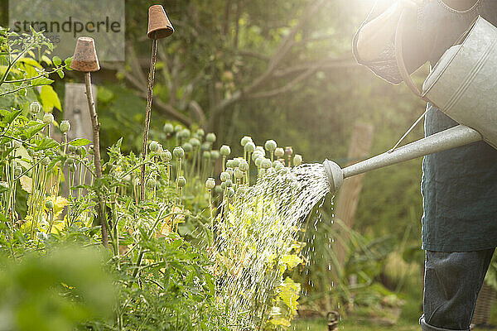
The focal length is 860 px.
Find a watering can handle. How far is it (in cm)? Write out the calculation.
Position in the image: (401, 57)
Edge pixels: (400, 13), (417, 96)
Span in the image = √((417 − 400)² + (96 − 13)²) = 85 px
Physical span ≈ 22.5 cm
Distance from the camera = focal length × physical span ÷ span in the image = 860 × 22.5 ÷ 85 = 227.6 cm
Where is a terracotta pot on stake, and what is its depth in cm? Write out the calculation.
Position in the image: (90, 66)
Edge pixels: (84, 36), (105, 245)
Span in the image = √((105 − 84)² + (245 − 36)²) = 210 px
Physical span ≈ 51.0 cm
Distance from the camera = focal length × physical span ÷ span in the image = 860 × 51.0 ÷ 210 = 208.9 cm
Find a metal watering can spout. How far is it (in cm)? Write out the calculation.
Position in the image: (402, 153)
Edge pixels: (328, 178), (477, 131)
Span in the image = √((477 − 328)² + (178 − 131)²) = 156 px
Physical span ≈ 41.4 cm
Distance from the camera = focal length × physical span ÷ span in the image = 860 × 41.4 ÷ 156 = 228.2 cm
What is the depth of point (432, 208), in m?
2.620
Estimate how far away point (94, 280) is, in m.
1.360
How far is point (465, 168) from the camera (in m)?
2.522
